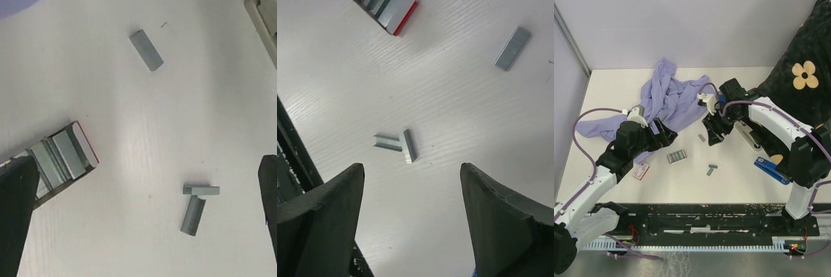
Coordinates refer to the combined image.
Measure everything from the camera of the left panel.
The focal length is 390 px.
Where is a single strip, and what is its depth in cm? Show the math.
Position in the image: (147, 50)
Endpoints: (135, 32), (158, 68)
Size in the image = sqrt((158 - 135)**2 + (68 - 32)**2) = 43 px
True size ~ 3.7 cm
Depth = focal length * true size / size in the image = 390 * 3.7 / 43 = 33.6 cm
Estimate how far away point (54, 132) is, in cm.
29.4
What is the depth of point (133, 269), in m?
0.33
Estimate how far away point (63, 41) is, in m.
0.31
